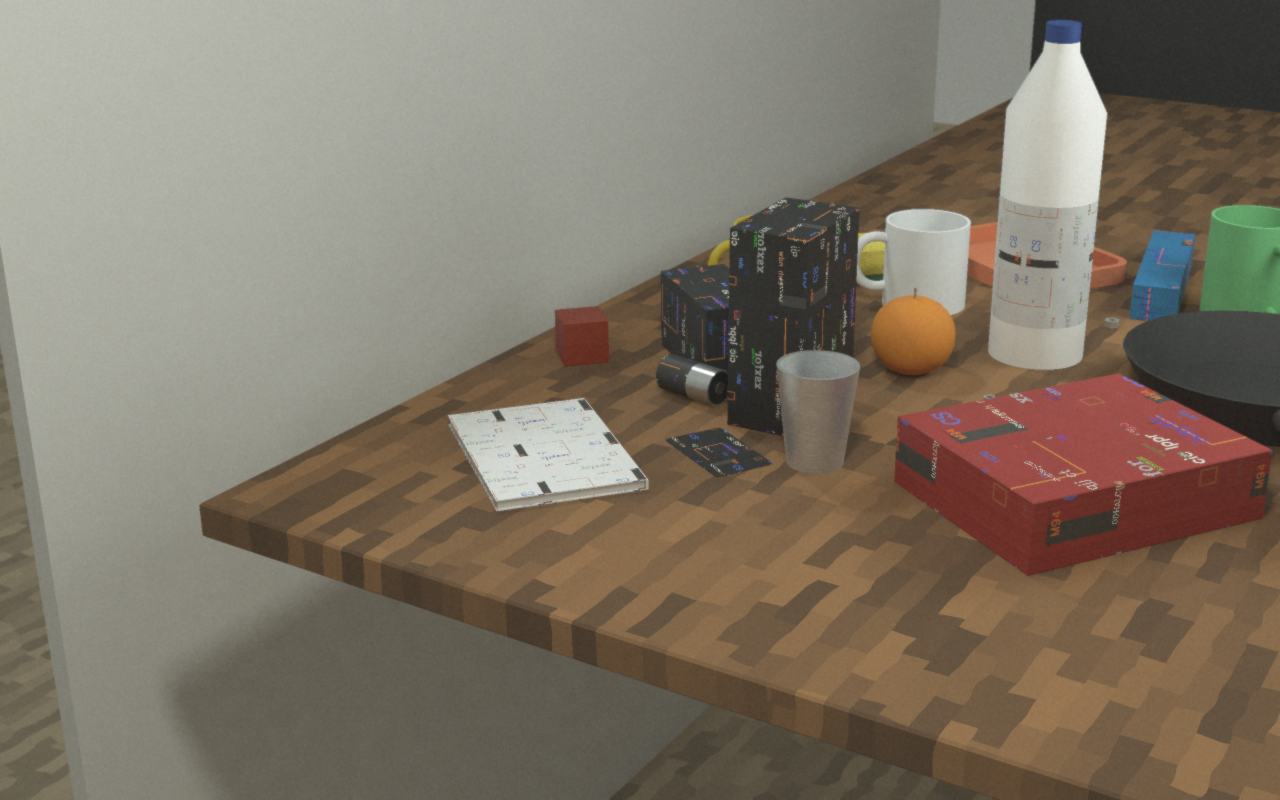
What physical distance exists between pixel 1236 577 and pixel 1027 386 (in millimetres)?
371

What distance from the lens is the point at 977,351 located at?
1593 mm

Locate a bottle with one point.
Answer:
(1048,209)

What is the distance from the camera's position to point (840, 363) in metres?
1.35

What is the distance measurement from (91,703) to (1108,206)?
1.32m

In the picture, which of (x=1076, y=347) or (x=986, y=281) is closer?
(x=1076, y=347)

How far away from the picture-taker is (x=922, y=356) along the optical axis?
1501 millimetres

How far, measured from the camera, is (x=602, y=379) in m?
1.53

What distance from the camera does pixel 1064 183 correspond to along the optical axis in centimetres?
148.0

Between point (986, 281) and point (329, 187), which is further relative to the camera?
point (986, 281)

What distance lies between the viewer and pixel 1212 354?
1552 millimetres

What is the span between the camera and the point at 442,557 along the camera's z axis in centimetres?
120.7

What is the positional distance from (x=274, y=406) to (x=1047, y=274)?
29.13 inches

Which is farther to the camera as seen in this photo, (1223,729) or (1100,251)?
(1100,251)

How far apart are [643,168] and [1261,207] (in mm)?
767

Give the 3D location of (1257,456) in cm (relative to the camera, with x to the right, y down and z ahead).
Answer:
(45.6, 4.2, 122.9)

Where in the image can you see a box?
(1162, 275)

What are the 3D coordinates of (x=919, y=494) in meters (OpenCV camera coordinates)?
(0.216, 0.073, 1.289)

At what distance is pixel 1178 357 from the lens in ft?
5.06
